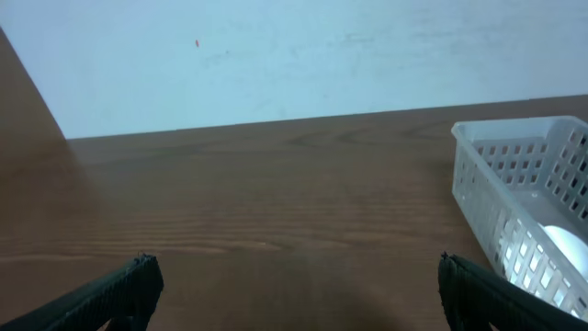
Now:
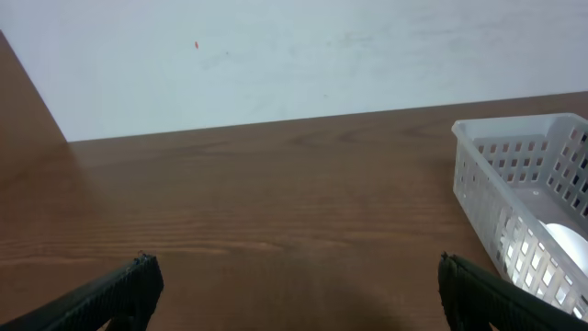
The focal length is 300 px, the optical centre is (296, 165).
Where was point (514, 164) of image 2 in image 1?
[513, 166]
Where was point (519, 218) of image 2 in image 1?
[518, 220]
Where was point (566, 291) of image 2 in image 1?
[564, 293]
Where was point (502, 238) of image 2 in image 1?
[500, 240]
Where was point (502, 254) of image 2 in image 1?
[500, 256]
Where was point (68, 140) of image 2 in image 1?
[66, 137]
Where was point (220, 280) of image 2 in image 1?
[218, 280]
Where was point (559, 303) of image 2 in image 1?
[557, 306]
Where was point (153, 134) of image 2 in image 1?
[153, 133]
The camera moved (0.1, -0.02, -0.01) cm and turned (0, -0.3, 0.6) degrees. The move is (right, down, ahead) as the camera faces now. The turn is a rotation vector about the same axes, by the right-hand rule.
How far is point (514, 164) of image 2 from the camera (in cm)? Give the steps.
Same point in image 1: (513, 166)
Lens distortion: small
Corrected for the turn = (513, 166) rotated by (0, 0.3, -0.6) degrees = (515, 164)
Shift in x = 515 - 514 = 1 px, too small to triangulate
Estimated depth ~ 35.3 cm
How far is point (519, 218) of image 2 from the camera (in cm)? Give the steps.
Same point in image 1: (518, 220)
Lens distortion: small
Corrected for the turn = (518, 220) rotated by (0, 0.3, -0.6) degrees = (521, 218)
Shift in x = 521 - 519 = 2 px, too small to triangulate
Estimated depth ~ 21.8 cm
